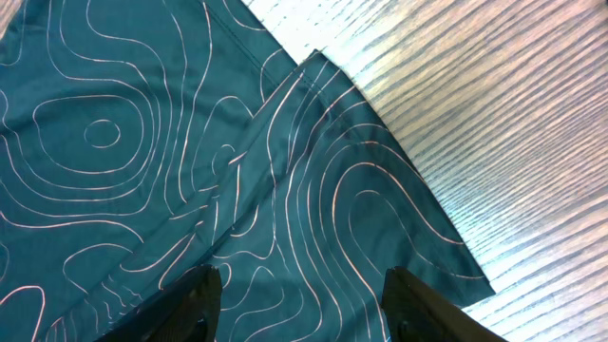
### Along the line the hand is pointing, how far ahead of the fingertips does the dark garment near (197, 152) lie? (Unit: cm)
13.0

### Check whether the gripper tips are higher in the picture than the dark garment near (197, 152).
no

